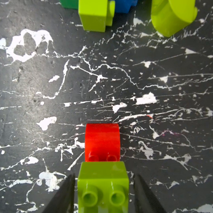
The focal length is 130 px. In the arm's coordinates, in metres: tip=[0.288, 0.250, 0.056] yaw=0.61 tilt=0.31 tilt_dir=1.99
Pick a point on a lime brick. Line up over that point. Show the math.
Lime brick: at (103, 183)
Where the gripper would land: (105, 182)
Error right in the picture ≈ -0.003 m
Error up in the picture ≈ 0.010 m
Picture right, in the arm's axes = (cos(yaw), sin(yaw)) = (cos(0.61), sin(0.61)) = (0.820, 0.573)
Picture up, in the arm's axes = (-sin(yaw), cos(yaw)) = (-0.573, 0.820)
Move = error right × picture right + error up × picture up = -0.003 × (0.820, 0.573) + 0.010 × (-0.573, 0.820) = (-0.008, 0.006) m
Target = tip + move = (0.288, 0.250) + (-0.008, 0.006) = (0.280, 0.256) m
Length of the move = √((-0.008)² + 0.006²) = 0.010 m
Lined up already (within 0.02 m)? 0.010 < 0.02, so yes
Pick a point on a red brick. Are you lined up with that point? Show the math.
Red brick: at (102, 142)
Where the gripper would land: (105, 182)
Error right in the picture ≈ -0.002 m
Error up in the picture ≈ 0.020 m
Picture right, in the arm's axes = (cos(yaw), sin(yaw)) = (cos(0.61), sin(0.61)) = (0.820, 0.573)
Picture up, in the arm's axes = (-sin(yaw), cos(yaw)) = (-0.573, 0.820)
Move = error right × picture right + error up × picture up = -0.002 × (0.820, 0.573) + 0.020 × (-0.573, 0.820) = (-0.013, 0.015) m
Target = tip + move = (0.288, 0.250) + (-0.013, 0.015) = (0.275, 0.265) m
Length of the move = √((-0.013)² + 0.015²) = 0.01985 m
Lined up (within 0.02 m)? 0.01985 < 0.02, so yes
